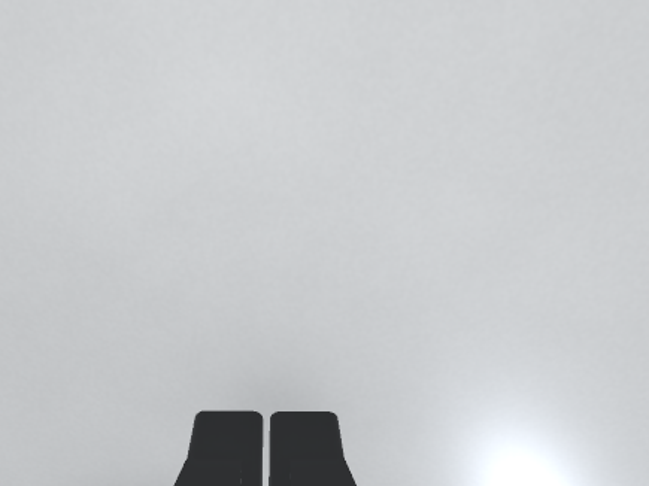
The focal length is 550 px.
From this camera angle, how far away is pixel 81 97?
64 mm

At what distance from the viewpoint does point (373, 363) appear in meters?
0.078

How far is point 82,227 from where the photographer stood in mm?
70

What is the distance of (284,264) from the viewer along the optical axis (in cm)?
7.2

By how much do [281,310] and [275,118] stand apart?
2.6 cm

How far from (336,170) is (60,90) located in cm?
3.4

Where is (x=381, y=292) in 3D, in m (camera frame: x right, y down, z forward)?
(0.007, 0.007, 0.073)

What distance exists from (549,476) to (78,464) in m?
0.073

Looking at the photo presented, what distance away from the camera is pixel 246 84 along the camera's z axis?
63 millimetres

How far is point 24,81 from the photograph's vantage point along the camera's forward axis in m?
0.063

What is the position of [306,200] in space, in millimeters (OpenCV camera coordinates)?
(-2, -5, 68)

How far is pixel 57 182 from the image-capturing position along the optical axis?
2.67 inches

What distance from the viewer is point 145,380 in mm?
79

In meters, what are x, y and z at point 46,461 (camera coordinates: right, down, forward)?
(-0.045, 0.035, 0.086)

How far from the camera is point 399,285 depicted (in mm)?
73
